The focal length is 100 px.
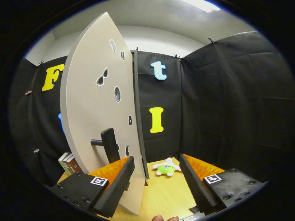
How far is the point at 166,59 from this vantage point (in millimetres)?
1251

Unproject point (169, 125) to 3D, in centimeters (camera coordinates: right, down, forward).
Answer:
(28.9, 22.2, 127.5)

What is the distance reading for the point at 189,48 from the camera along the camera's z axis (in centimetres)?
134.6

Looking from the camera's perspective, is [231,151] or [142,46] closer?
[231,151]

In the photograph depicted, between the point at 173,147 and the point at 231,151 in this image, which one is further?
the point at 173,147

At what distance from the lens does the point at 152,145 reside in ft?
3.99

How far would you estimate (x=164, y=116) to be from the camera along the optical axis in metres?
1.25

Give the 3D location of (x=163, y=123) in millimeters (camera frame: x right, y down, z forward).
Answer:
(207, 189, 1252)

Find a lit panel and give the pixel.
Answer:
(202, 4)

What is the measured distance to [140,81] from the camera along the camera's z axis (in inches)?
44.85

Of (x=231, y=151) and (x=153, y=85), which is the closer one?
(x=231, y=151)

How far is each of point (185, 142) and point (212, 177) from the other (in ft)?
4.46

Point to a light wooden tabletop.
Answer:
(165,193)

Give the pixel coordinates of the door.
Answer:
(94, 107)

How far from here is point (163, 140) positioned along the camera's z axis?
1259 mm

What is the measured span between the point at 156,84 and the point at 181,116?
0.59m

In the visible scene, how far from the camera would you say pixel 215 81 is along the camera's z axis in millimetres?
774

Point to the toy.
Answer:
[166,168]

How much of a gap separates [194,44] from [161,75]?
1.20 metres

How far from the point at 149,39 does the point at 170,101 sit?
3.746 ft

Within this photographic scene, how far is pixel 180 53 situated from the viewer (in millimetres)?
1321
